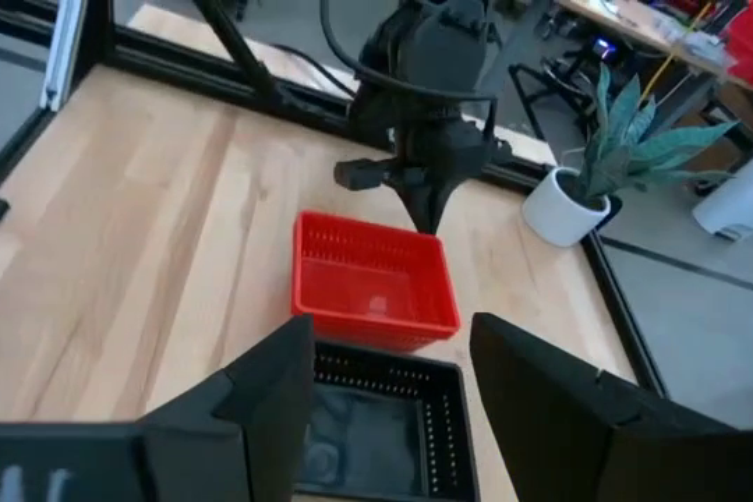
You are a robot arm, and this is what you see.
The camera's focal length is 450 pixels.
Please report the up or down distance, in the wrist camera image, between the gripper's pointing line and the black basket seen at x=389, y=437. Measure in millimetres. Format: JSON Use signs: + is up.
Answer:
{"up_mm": -228}
